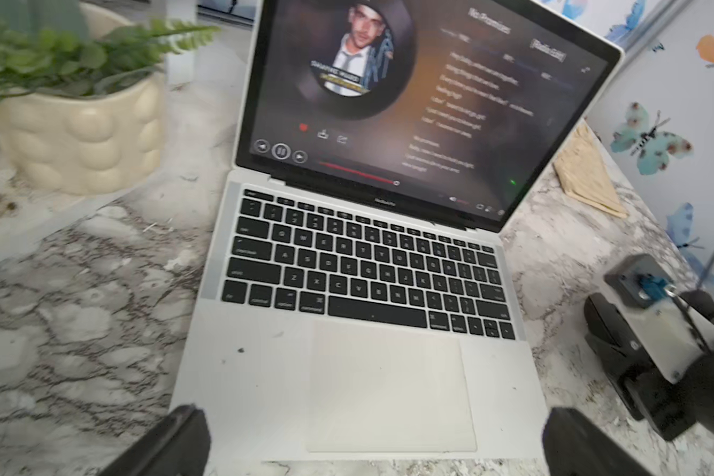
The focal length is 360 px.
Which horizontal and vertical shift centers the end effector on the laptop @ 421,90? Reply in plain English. Relative to where the gripper currently aims, the laptop @ 421,90 lies 4.0 cm to the right and 4.2 cm up.
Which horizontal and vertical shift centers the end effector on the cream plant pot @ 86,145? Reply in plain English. Relative to where the gripper currently aims, the cream plant pot @ 86,145 lies 17.8 cm to the left and 2.6 cm up.
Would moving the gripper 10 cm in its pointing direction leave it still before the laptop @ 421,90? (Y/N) Y.
